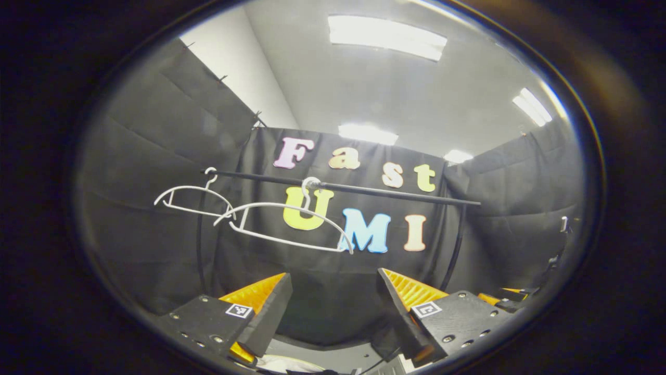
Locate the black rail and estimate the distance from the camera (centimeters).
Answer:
[364,191], 38.4 centimeters

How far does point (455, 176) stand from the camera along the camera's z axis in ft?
3.323

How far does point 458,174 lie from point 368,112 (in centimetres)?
228.5

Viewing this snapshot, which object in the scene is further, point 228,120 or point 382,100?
point 382,100

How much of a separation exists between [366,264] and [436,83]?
267.2cm

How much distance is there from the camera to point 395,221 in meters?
1.045

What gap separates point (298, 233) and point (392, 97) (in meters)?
2.625

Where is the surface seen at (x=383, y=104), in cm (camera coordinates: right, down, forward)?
(87.2, -164.8, 240.4)

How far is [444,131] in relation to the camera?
236.8cm

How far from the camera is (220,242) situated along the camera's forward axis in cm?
93.2

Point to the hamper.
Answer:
(284, 362)

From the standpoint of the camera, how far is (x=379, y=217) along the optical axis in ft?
3.444

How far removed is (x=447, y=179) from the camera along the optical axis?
1095 mm

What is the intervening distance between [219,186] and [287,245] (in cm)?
70.8

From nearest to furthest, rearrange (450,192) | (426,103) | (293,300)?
1. (293,300)
2. (450,192)
3. (426,103)

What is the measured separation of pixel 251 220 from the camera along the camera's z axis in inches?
39.83

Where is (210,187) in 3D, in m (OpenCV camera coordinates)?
(-0.862, -0.018, 0.949)

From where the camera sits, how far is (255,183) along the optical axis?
1.143m

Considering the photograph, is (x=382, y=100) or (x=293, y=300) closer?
(x=293, y=300)
